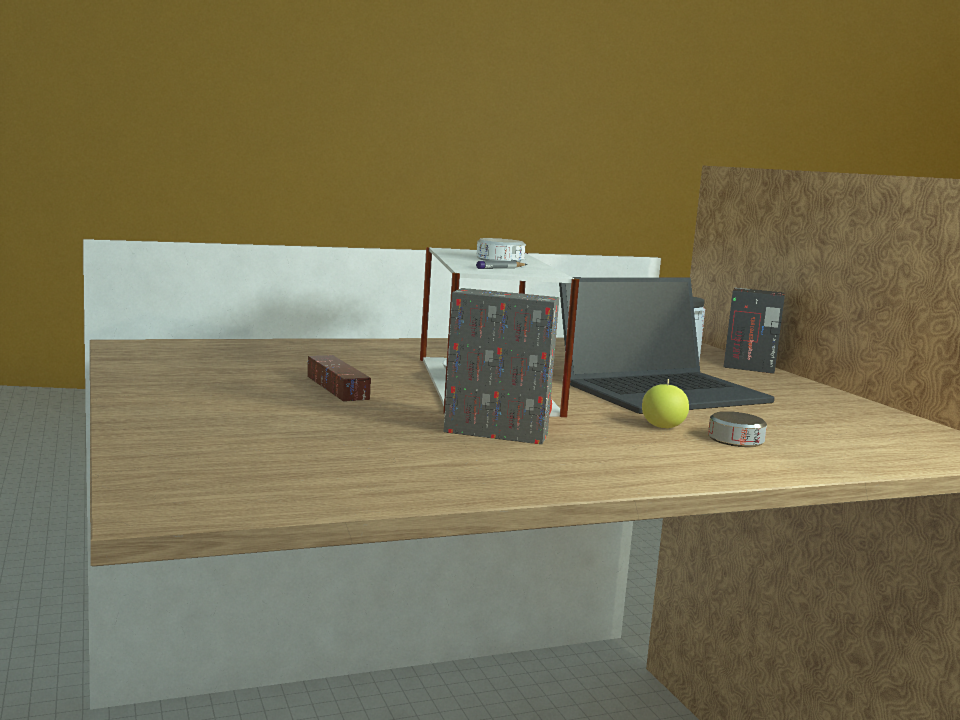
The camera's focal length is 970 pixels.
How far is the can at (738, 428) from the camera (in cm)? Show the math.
Physical size: about 8.2 cm
Edges: (709, 425), (765, 432)
Size in pixels = sqrt((765 - 709)^2 + (432 - 425)^2) = 56 px
Distance = focal length * physical size / size in pixels = 970 * 8.2 / 56 = 142.0 cm
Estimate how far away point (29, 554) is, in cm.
303.5
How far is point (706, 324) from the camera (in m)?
2.324
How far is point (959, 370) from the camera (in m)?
1.648
